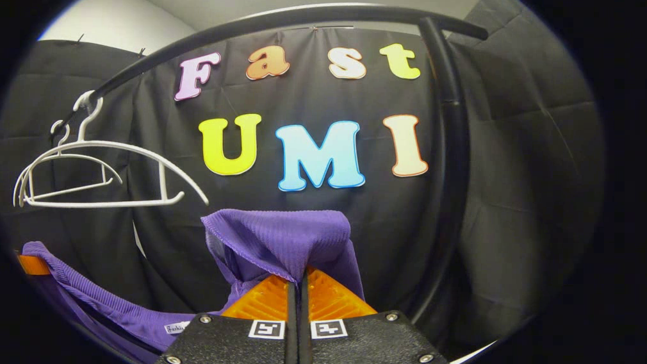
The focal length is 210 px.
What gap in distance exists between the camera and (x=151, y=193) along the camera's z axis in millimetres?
764

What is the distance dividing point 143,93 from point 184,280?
1.284m

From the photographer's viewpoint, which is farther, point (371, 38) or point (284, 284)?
point (371, 38)

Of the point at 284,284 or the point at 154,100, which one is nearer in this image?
the point at 284,284

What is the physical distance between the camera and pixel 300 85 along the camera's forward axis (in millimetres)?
870

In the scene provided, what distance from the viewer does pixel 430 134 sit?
854mm

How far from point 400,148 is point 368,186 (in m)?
0.235

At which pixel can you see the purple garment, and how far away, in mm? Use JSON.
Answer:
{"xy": [277, 239], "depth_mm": 120}

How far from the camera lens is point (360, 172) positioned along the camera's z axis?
0.832 m

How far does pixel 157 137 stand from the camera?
2.665ft

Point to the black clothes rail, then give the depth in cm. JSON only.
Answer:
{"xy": [284, 16], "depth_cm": 10.6}

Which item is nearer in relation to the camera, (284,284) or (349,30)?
(284,284)

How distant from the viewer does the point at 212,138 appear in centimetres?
86.3

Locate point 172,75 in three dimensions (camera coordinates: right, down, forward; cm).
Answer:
(-89.6, -72.9, 82.6)

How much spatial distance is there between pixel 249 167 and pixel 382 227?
2.124 feet

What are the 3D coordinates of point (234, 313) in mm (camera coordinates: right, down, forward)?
(-40, 75, 74)

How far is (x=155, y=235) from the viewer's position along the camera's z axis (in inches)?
29.91

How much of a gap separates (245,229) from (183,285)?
1.108 m

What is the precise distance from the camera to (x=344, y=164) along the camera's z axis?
83.2 centimetres
